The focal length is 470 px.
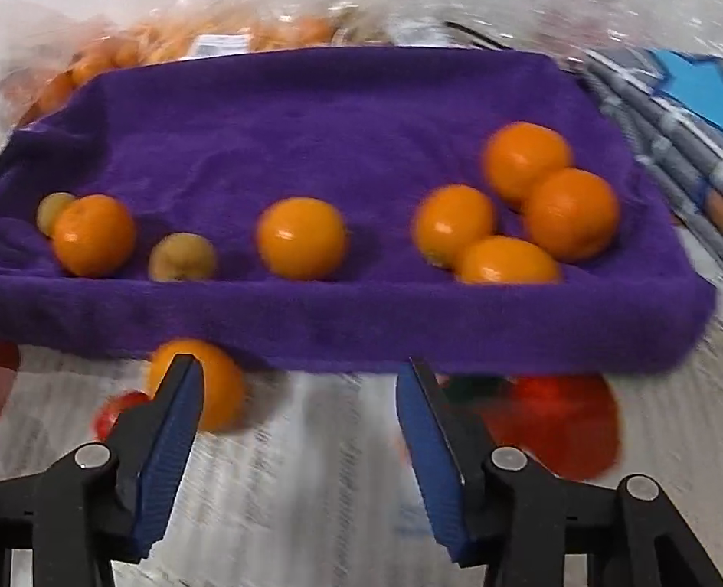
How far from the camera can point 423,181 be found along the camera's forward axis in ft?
0.775

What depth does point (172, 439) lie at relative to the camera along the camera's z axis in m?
0.088

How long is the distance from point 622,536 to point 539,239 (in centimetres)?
13.9

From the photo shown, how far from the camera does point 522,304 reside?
0.150 m

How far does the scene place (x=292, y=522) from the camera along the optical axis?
0.449 feet

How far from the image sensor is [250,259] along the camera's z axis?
203 mm

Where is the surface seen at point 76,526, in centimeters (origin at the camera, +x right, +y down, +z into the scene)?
(-4.2, 3.7, 5.6)

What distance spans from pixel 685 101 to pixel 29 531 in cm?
34.0

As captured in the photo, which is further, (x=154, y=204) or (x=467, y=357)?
(x=154, y=204)

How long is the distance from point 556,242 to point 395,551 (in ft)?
0.426

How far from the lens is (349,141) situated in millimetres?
261

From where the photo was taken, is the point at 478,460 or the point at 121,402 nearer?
the point at 478,460

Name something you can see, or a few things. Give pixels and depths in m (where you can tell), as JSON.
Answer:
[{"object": "purple towel", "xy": [313, 125], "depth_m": 0.275}, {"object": "loose orange", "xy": [214, 386]}, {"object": "counter", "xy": [328, 500], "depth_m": 0.142}, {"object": "small red fruit", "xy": [118, 410]}]

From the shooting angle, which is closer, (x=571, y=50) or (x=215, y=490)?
(x=215, y=490)

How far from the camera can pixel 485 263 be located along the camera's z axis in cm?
16.5

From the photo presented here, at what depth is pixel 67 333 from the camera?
0.162 m

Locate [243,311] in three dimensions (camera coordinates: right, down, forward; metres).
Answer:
(-0.038, 0.006, 0.151)

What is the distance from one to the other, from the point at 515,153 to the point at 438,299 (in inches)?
3.58
